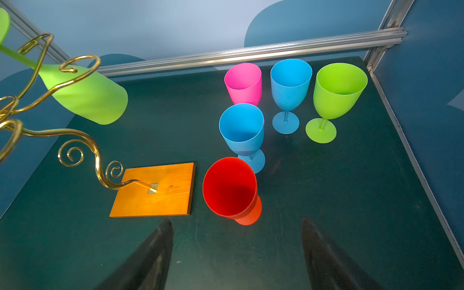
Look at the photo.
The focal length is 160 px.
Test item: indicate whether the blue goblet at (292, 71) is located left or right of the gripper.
right
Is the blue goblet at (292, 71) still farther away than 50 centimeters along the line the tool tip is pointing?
Nope.
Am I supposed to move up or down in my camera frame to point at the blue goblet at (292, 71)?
up
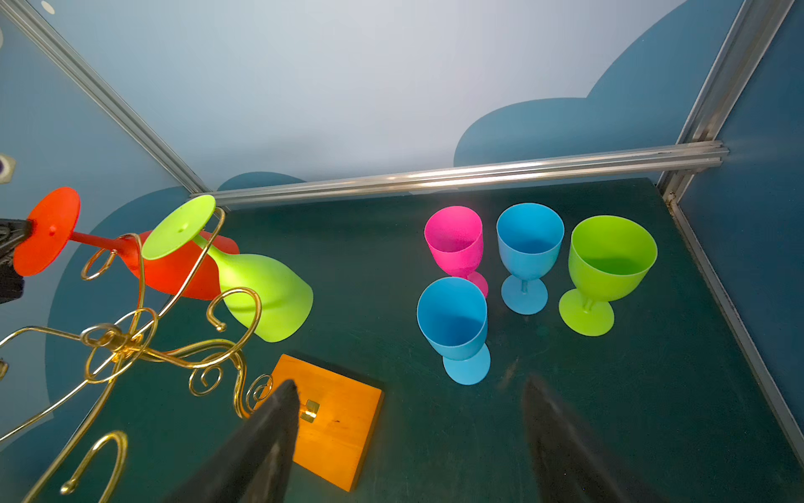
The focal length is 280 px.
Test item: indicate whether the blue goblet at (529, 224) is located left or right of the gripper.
right
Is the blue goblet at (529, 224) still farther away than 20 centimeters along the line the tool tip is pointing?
Yep.
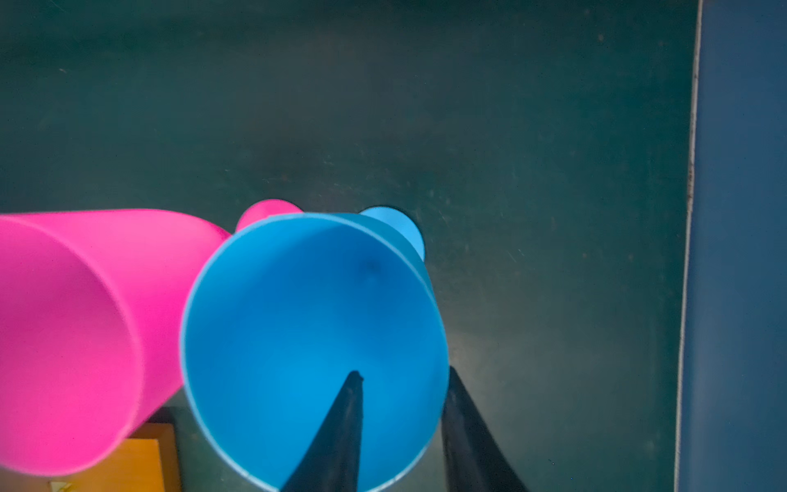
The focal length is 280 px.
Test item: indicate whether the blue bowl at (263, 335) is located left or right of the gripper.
left
